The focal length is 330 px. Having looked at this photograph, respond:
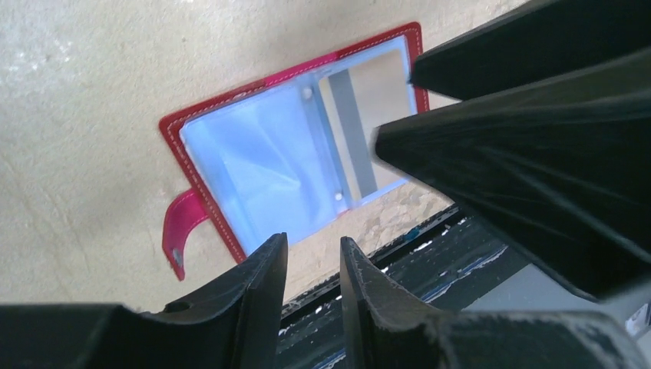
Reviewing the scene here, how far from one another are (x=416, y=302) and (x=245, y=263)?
0.056 m

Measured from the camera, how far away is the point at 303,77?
0.599 feet

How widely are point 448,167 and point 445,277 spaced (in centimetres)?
23.9

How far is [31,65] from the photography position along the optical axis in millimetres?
136

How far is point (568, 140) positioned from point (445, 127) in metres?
0.029

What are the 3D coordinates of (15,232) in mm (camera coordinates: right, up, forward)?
(-151, -22, 157)

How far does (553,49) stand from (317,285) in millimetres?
208

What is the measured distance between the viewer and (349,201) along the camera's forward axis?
226mm

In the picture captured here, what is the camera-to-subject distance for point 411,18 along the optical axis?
19.8 cm

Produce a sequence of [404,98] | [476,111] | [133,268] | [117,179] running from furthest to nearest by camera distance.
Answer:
1. [404,98]
2. [133,268]
3. [117,179]
4. [476,111]

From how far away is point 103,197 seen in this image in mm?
167

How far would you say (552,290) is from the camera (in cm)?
41.6

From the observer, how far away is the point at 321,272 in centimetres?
25.2

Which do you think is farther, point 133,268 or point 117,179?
point 133,268

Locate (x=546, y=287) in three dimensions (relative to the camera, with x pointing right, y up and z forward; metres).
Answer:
(0.271, -0.125, 0.408)

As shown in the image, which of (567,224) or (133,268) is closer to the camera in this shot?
(567,224)

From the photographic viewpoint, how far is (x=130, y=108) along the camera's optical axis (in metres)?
0.156

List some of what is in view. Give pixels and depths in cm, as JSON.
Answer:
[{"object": "tan credit card", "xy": [381, 94], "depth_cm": 20.8}]
